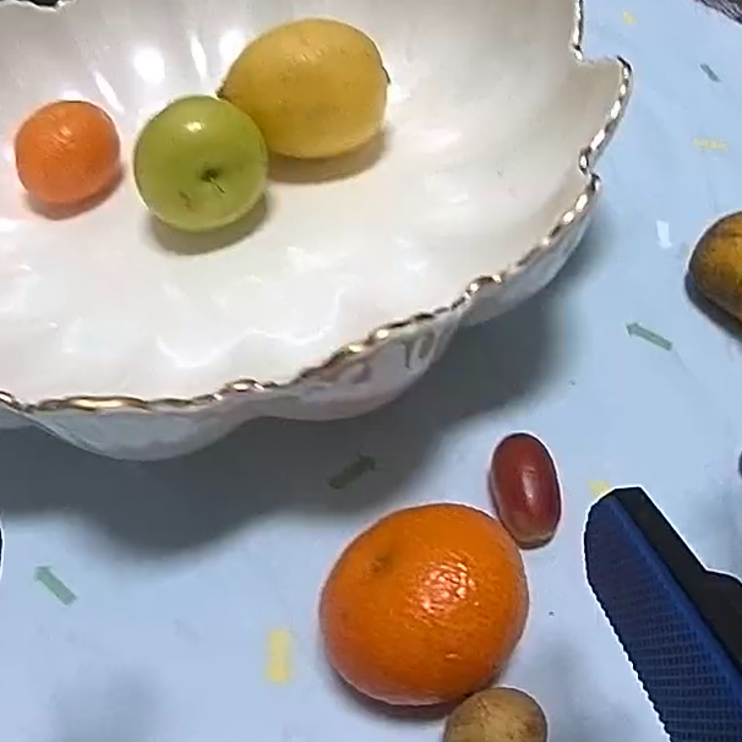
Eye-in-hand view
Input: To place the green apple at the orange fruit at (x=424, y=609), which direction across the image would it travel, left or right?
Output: right
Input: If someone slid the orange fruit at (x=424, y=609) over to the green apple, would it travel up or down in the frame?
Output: up
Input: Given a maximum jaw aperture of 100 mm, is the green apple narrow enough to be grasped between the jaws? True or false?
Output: true
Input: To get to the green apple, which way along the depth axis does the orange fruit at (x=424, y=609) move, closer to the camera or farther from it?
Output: farther
